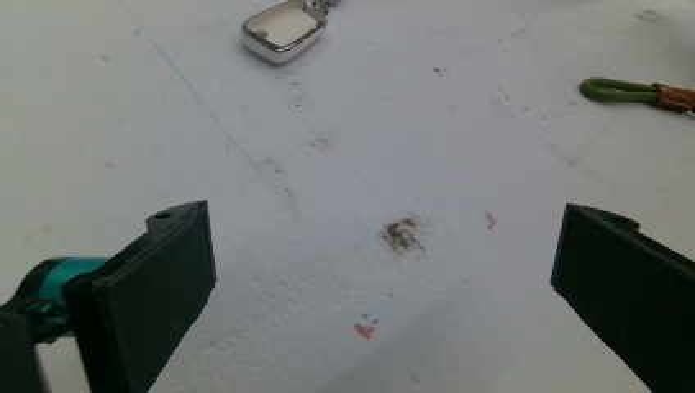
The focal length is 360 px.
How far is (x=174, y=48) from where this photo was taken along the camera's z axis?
243 millimetres

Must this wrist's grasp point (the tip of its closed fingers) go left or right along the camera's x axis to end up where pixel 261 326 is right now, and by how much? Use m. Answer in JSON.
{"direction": "left", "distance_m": 0.046}

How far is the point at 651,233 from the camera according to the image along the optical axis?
221 mm

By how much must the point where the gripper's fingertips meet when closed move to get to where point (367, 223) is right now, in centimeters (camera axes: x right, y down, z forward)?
(0.1, 0.7, 7.6)

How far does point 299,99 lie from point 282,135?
3.5cm

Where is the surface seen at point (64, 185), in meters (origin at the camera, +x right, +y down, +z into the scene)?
(-0.138, -0.005, 0.172)

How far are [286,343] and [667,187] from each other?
280mm

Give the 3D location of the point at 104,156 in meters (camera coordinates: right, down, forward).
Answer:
(-0.128, -0.021, 0.185)

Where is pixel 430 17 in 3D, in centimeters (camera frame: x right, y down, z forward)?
(7.7, -16.8, 33.1)

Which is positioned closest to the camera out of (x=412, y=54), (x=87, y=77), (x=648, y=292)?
(x=648, y=292)

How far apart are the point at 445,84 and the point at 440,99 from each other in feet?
0.066

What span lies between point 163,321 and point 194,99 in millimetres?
183

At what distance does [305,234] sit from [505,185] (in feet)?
0.427

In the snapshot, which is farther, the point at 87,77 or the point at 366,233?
the point at 87,77

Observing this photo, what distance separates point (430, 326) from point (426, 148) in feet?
0.372

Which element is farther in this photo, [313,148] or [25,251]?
[313,148]

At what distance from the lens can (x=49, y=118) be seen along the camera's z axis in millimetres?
194

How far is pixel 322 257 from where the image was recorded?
0.173 m

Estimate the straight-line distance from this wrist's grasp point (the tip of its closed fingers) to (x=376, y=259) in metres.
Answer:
0.069

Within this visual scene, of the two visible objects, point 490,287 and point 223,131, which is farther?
point 223,131

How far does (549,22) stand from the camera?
1.221 ft

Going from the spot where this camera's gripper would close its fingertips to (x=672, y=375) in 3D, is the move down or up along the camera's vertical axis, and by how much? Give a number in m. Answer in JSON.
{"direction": "down", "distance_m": 0.026}

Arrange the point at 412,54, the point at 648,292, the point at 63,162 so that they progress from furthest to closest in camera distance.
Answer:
the point at 412,54 → the point at 63,162 → the point at 648,292

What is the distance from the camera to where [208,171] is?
191mm

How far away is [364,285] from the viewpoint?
0.169m

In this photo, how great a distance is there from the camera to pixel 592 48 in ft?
1.163

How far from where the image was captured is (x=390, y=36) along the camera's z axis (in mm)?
299
